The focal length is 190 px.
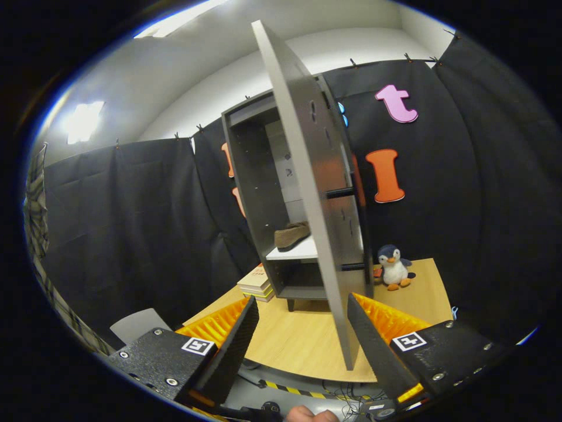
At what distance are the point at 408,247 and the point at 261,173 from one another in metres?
0.812

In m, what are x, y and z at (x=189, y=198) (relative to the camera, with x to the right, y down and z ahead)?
(-0.681, -0.112, 1.308)

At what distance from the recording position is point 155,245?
103.4 cm

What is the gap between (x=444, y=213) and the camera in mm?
674

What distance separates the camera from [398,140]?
0.722 m

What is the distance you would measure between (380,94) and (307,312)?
118.9 cm

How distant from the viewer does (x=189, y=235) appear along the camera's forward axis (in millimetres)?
1234

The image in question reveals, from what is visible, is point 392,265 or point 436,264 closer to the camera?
point 392,265

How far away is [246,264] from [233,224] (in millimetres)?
342

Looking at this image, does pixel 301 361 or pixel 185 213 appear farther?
pixel 185 213

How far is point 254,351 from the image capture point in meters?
0.468

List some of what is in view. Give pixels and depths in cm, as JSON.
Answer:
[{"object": "grey shoe cabinet", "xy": [256, 199], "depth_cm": 67.6}, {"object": "light wooden table", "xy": [294, 346], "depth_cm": 46.9}, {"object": "white shelf", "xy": [297, 252], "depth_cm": 61.4}, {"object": "toy penguin", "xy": [394, 268], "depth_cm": 60.3}]

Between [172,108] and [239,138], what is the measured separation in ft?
5.968

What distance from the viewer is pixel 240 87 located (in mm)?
1154

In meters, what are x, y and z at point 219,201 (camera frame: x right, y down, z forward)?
(-0.442, -0.077, 1.335)

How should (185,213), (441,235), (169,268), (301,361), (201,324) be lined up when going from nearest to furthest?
(201,324) → (301,361) → (441,235) → (169,268) → (185,213)

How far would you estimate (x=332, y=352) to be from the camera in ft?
1.316

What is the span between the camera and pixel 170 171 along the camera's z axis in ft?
4.008
